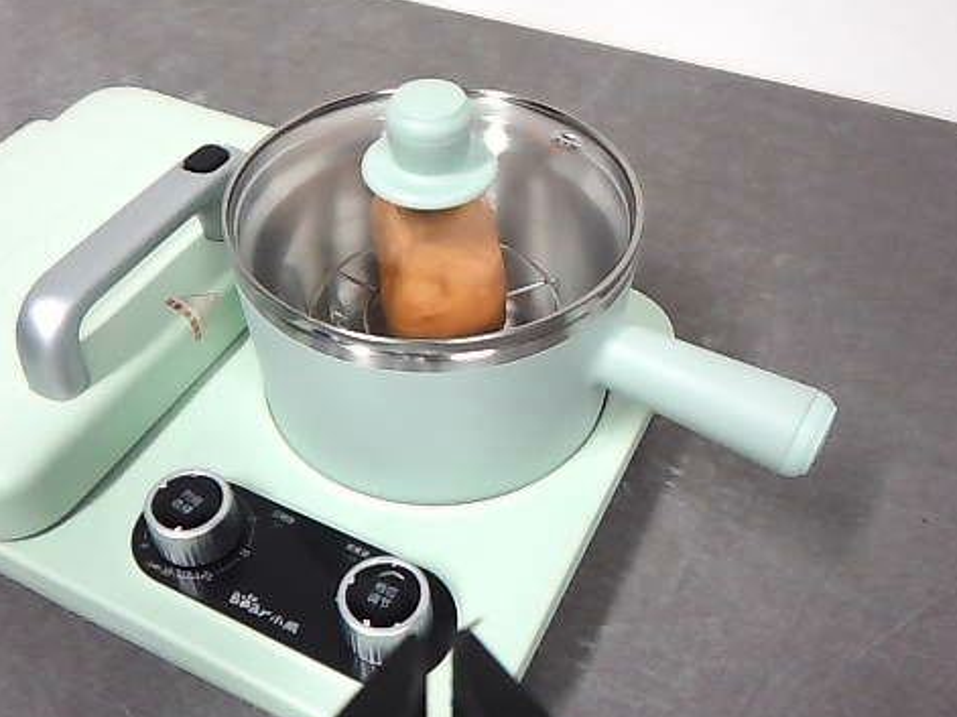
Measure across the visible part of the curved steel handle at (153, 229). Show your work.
Actual span ~ 13.1 cm
Edge pixels: (26, 375), (226, 147)
Span in pixels = sqrt((226 - 26)**2 + (375 - 147)**2) = 303 px
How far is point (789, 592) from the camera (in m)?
0.401
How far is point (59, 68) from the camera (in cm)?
69.8
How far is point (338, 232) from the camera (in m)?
0.399
